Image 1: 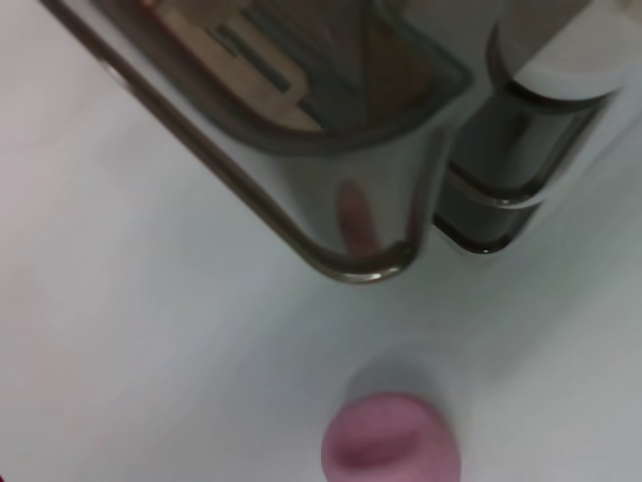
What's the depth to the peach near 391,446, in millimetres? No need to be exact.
296 mm
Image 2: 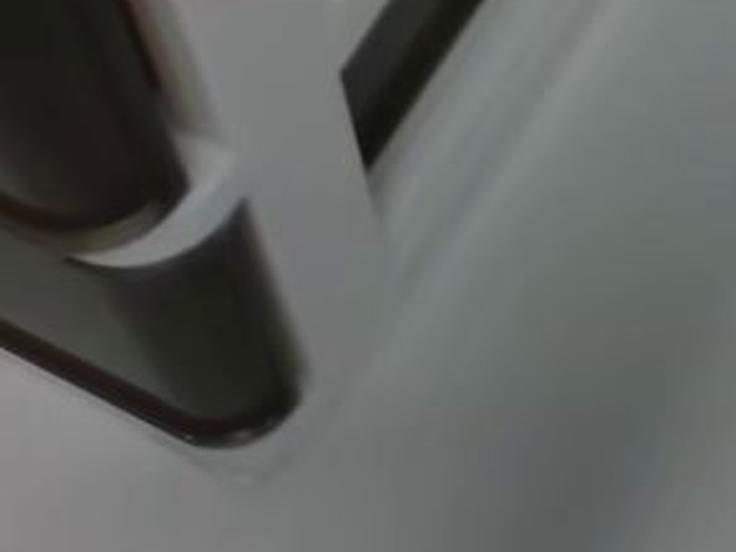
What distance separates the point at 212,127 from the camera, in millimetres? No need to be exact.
228 mm
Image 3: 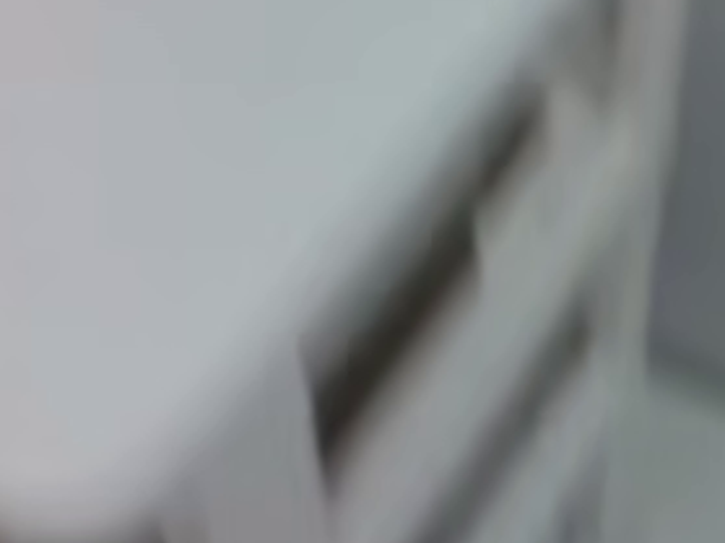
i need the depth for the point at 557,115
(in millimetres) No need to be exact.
376 mm
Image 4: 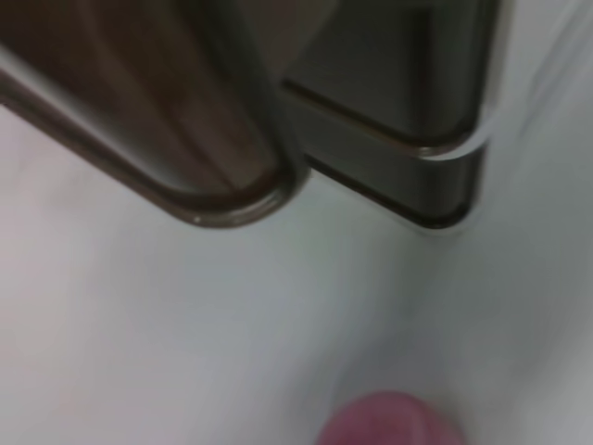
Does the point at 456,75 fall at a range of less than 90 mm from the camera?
nope
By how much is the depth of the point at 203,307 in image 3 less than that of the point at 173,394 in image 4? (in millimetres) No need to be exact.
46 mm
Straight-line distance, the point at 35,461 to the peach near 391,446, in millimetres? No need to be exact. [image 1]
200 mm
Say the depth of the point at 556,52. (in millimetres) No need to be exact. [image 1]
146 mm
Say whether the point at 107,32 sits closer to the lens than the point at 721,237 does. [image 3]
yep
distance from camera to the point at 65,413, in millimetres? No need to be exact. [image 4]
308 mm
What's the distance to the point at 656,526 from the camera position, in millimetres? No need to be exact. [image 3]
553 mm
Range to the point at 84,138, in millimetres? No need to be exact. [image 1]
366 mm
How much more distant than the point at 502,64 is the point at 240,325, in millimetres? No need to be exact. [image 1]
193 mm
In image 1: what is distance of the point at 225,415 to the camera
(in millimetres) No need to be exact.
341 mm
